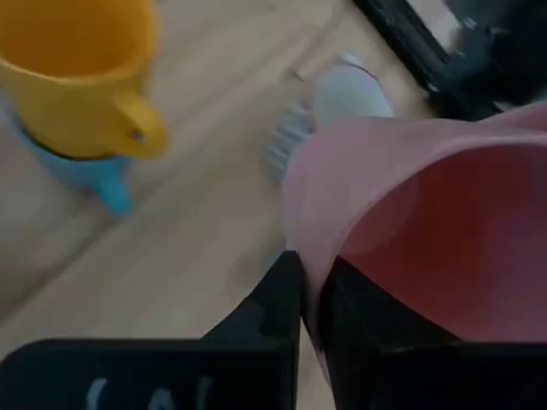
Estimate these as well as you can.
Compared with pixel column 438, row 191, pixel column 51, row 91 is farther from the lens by 1.3 inches.
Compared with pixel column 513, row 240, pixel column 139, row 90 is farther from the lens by 3.0 inches.
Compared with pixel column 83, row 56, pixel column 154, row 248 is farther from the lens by 2.6 inches.
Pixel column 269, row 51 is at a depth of 17.9 inches.
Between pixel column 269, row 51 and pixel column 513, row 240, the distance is 15.6 inches.
